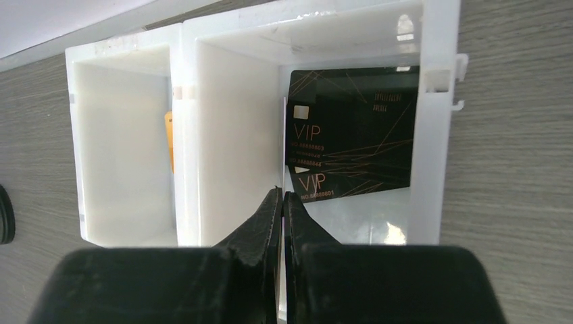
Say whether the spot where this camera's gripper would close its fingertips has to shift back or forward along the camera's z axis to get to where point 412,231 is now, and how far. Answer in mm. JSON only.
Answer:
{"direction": "back", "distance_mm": 46}

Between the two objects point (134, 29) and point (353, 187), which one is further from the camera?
point (134, 29)

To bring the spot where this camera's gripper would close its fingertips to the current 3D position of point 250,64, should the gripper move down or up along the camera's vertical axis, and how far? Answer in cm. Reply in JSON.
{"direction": "up", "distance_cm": 7.4}

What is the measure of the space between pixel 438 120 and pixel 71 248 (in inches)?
19.14

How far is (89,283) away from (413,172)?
96 millimetres

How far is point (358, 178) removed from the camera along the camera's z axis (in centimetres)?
18.3

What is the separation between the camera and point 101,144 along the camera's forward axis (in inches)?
8.64

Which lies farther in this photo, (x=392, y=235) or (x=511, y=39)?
(x=392, y=235)

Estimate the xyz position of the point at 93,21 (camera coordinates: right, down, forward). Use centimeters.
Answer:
(-20.9, -15.2, 31.0)

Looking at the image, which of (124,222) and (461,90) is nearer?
(461,90)

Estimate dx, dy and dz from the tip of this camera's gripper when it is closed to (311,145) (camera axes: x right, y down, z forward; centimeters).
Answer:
(1.9, -2.8, 4.4)

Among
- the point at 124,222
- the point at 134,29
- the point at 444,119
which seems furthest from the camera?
the point at 134,29

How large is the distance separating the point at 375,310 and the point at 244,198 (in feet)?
0.502

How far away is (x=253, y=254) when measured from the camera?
7.2 centimetres

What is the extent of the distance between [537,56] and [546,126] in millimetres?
34

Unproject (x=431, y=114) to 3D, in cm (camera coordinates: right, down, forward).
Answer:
(4.7, -1.6, 9.6)

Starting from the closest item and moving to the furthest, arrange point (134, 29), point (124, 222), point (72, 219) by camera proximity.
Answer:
point (124, 222)
point (134, 29)
point (72, 219)

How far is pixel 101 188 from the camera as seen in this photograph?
0.223 metres

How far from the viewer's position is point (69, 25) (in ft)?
1.080

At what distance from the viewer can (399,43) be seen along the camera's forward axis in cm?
13.9

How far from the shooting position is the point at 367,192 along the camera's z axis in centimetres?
18.3

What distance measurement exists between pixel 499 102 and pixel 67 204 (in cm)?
48.2

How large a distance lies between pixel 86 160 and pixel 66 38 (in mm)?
229

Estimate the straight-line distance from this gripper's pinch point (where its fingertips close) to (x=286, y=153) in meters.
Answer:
0.058

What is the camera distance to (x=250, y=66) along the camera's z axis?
17.0 cm

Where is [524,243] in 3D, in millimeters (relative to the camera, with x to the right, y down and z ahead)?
(122, 42, 150)

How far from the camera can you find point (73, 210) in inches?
15.16
